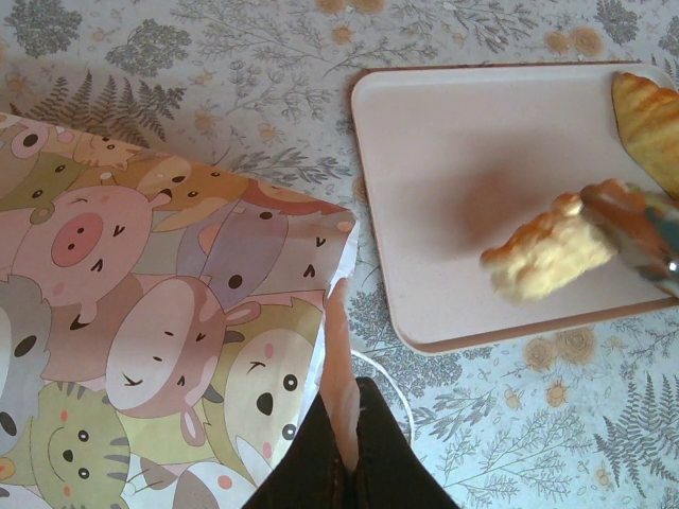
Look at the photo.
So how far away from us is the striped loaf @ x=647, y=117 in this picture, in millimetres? 417 millimetres.
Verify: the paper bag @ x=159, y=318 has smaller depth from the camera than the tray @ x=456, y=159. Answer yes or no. Yes.
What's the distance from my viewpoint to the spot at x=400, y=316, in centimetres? 36.1 centimetres.
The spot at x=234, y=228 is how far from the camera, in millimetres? 193 millimetres.
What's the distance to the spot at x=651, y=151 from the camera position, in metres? 0.422 metres.
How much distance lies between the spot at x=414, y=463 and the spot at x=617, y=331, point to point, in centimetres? 43.2 centimetres.
